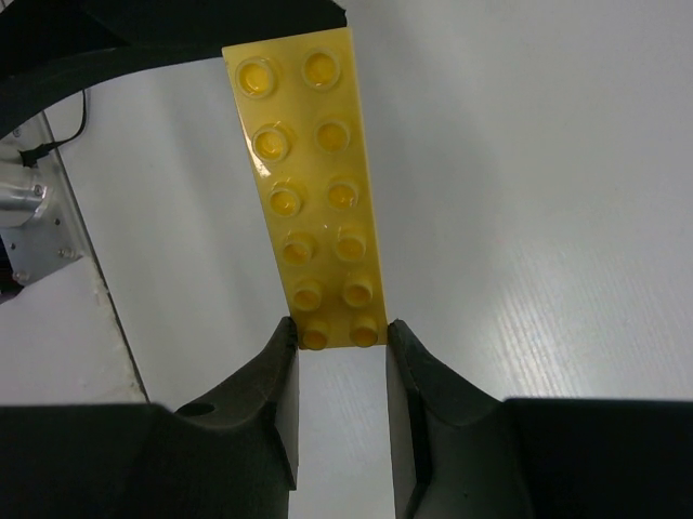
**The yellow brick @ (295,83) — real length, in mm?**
91 millimetres.

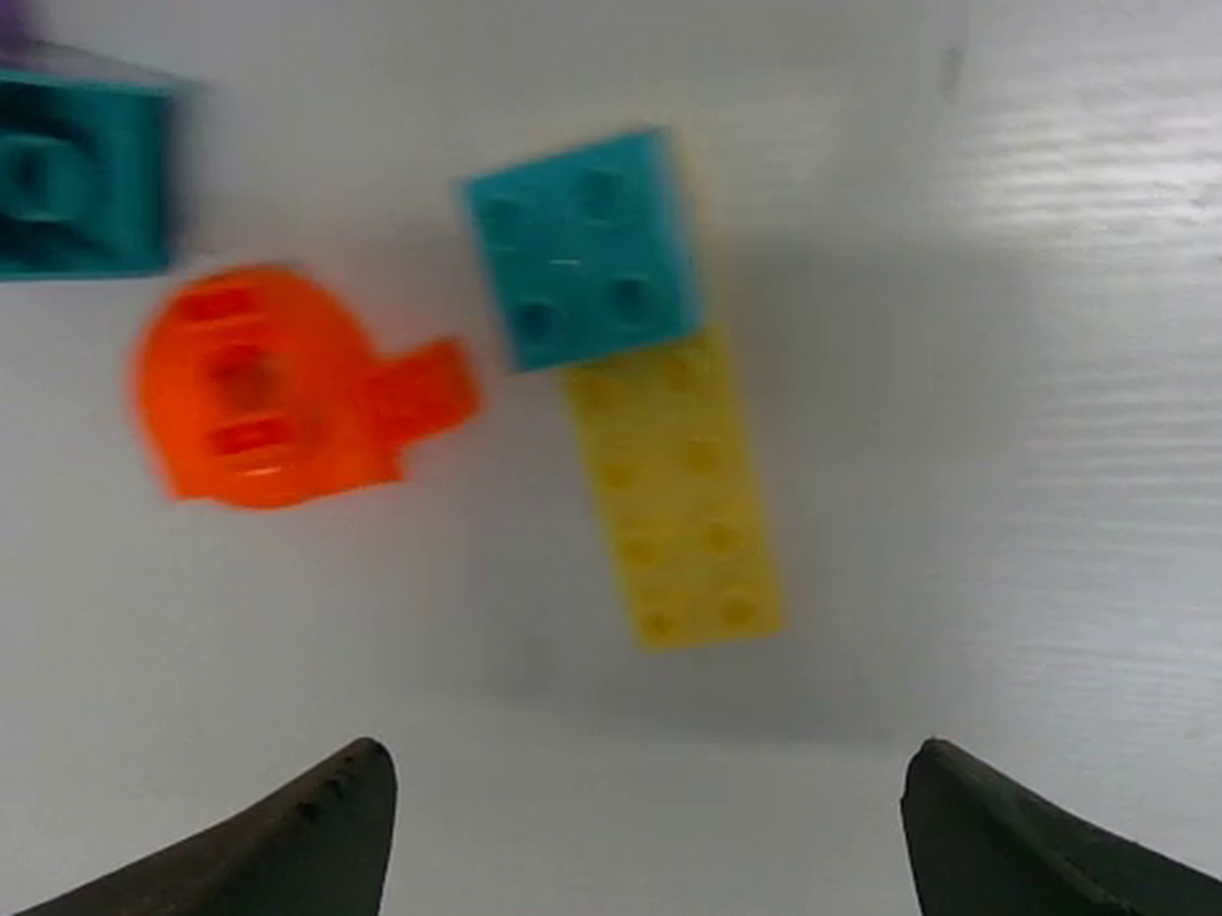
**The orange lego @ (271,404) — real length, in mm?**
63 millimetres.

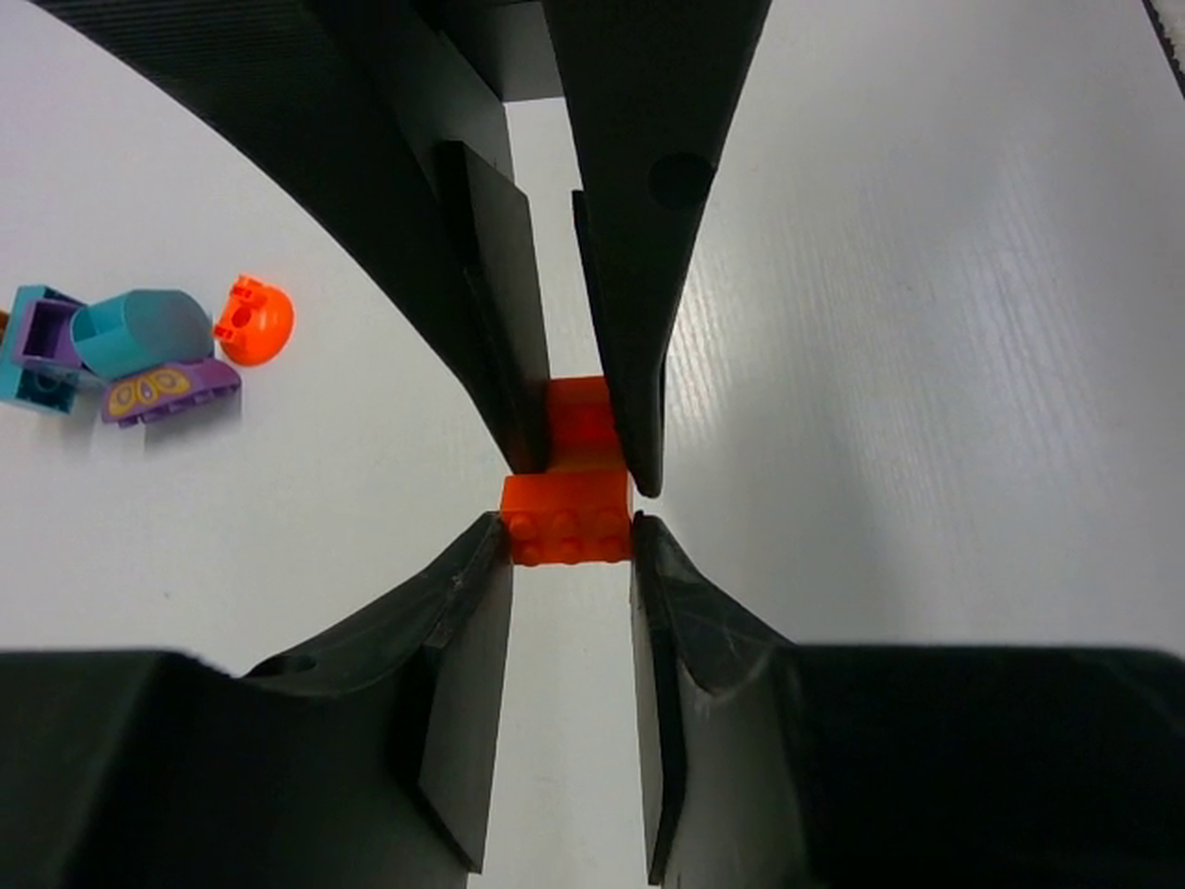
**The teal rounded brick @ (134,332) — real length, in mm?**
66 millimetres.

